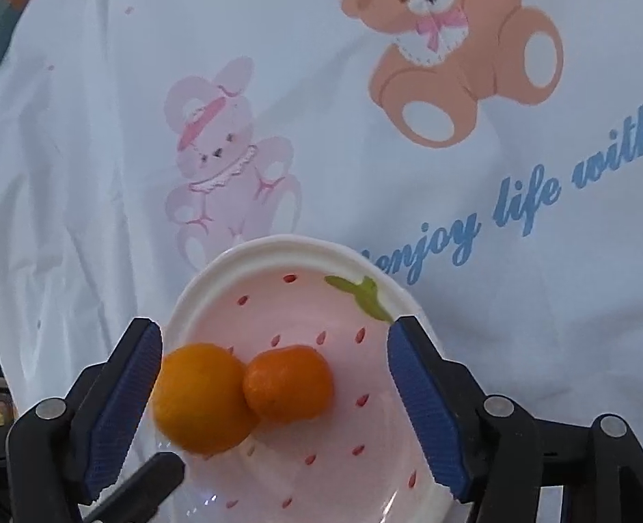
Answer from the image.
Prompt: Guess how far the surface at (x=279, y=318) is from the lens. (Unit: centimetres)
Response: Roughly 23.6cm.

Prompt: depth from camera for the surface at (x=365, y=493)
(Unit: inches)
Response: Estimated at 7.6in.

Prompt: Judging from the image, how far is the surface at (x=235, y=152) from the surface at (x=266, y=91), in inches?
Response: Approximately 1.8in.

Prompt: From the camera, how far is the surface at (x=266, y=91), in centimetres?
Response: 25.4cm, roughly.

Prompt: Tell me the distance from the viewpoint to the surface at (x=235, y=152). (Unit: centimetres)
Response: Somewhere near 26.6cm.

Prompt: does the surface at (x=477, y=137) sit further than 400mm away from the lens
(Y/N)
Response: N

